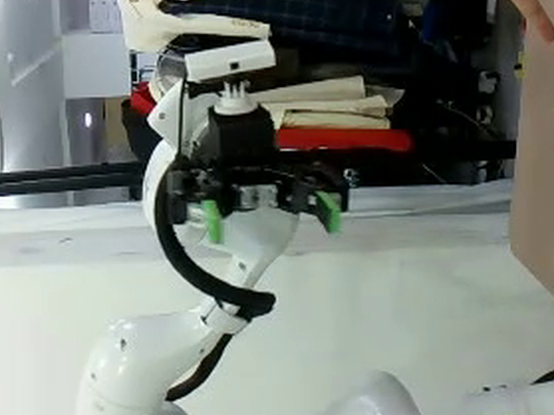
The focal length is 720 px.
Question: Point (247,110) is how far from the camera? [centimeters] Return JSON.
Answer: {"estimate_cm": 63.6}

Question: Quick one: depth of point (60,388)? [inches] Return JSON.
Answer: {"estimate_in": 78.3}

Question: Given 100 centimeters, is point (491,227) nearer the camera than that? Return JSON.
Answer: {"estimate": false}

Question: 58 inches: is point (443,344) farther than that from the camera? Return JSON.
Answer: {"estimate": true}

